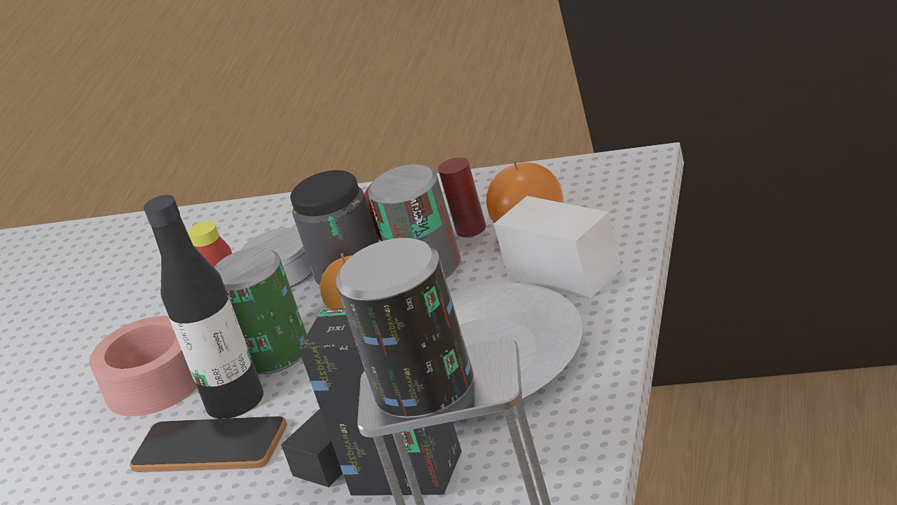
Taking the spot at (93, 271) as the closer one, how much farther is the spot at (11, 91)?
A) 9.2 ft
B) 4.4 ft
A

Compute the depth of the jar at (331, 218) in camera coordinates.
A) 1.8 ft
B) 6.0 ft
C) 4.0 ft
D) 2.7 ft
B

The can at (263, 307) to the bottle at (202, 318), how far?
A) 0.6 ft
B) 1.2 ft
C) 0.3 ft
D) 0.1 ft
C

Find the depth of the can at (263, 307).
A) 5.7 ft
B) 10.9 ft
C) 2.9 ft
A

